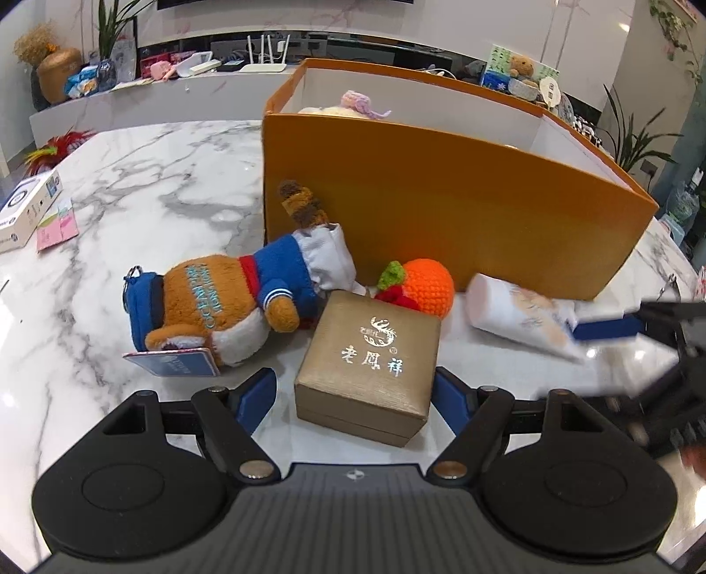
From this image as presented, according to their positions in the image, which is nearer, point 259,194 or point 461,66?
point 259,194

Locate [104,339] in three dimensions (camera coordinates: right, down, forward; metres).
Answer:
(-0.167, 0.029, 0.171)

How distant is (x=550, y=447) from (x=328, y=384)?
92 millimetres

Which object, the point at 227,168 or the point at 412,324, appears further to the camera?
the point at 227,168

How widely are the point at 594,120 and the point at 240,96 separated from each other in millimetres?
1914

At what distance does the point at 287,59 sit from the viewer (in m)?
1.211

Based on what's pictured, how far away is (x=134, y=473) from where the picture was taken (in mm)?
50

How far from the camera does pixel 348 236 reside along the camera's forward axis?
0.639ft

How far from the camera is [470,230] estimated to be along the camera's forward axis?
0.194 m

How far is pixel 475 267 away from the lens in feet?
0.716

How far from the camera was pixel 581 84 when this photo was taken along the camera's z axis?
3.907ft

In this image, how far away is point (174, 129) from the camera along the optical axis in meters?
0.402

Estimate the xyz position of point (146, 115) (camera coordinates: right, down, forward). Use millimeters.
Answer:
(-1003, -871, 1166)

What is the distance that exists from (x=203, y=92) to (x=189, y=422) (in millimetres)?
1538

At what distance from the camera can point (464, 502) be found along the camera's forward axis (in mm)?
50

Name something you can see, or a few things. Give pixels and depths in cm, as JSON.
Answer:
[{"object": "crocheted orange", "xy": [425, 287], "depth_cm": 18.9}, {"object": "plush bear", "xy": [229, 301], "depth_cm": 14.3}, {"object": "box", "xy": [369, 367], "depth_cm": 14.0}, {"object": "smooth orange bin", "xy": [441, 212], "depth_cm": 18.3}]

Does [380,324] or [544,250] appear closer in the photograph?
[380,324]

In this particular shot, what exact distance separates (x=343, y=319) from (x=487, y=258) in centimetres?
11.8
